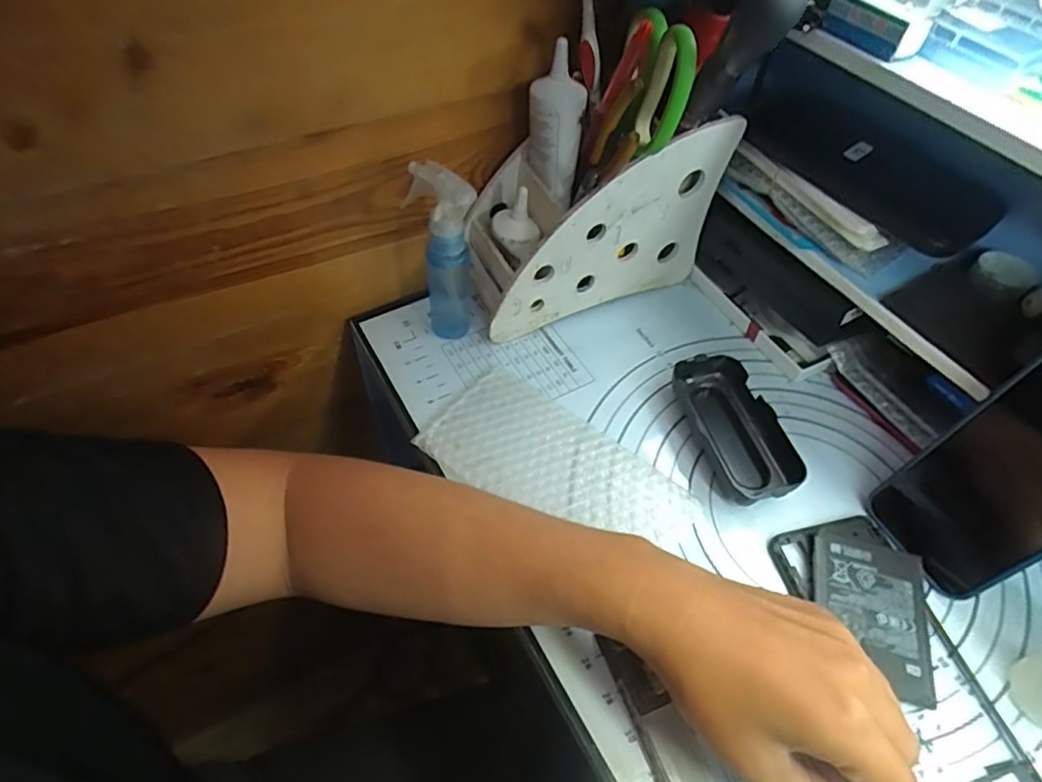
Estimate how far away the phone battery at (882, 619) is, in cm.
34.3
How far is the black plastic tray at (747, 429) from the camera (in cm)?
41.0
